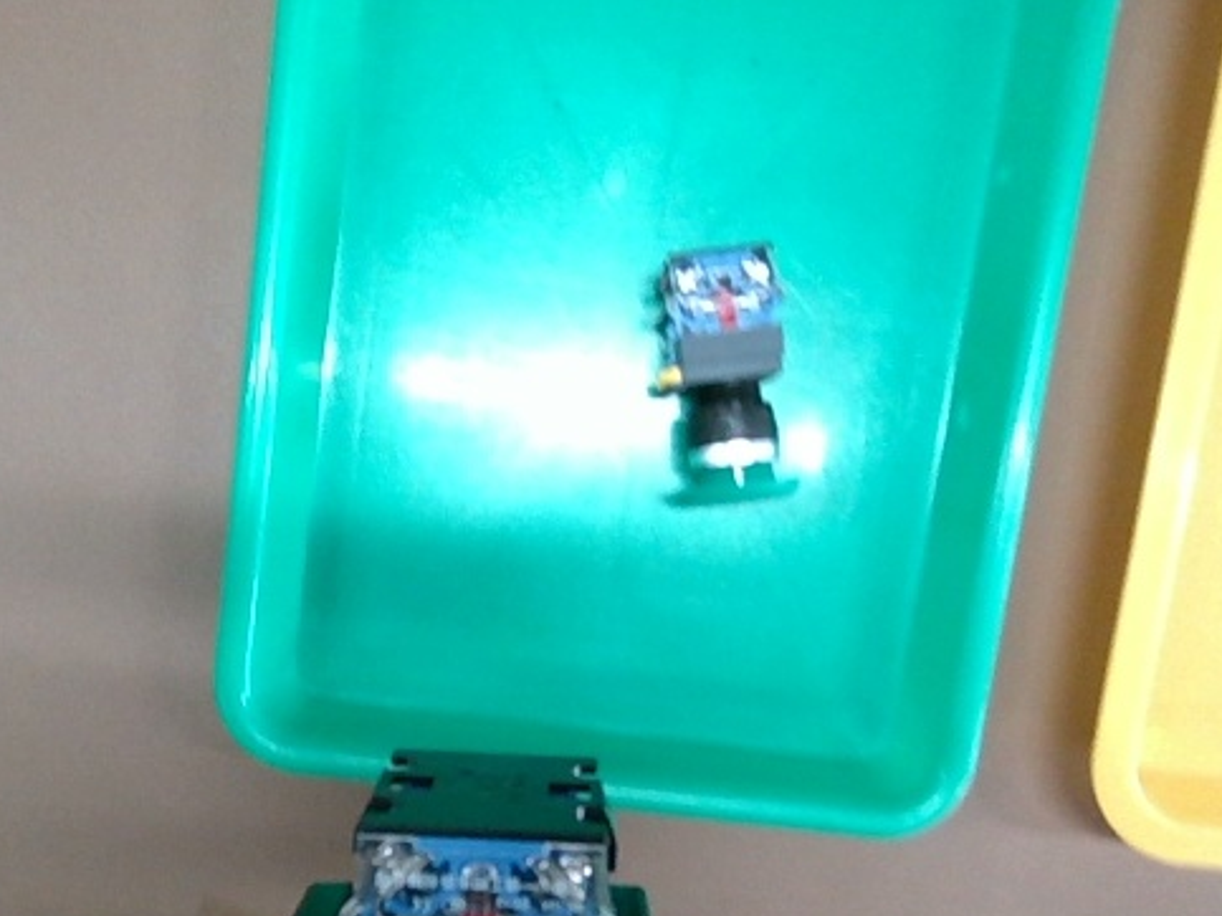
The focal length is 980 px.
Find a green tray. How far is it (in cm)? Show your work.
Location: (474, 560)
Opposite edges: (252, 337), (1038, 410)
Size in the image = √((1038 - 252)² + (410 - 337)²) = 789 px
Actual size ≈ 24.9 cm
Depth = focal length × actual size / size in the image = 980 × 24.9 / 789 = 30.9 cm
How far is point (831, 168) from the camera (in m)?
0.323
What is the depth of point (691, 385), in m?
0.305
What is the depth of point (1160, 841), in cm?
32.8
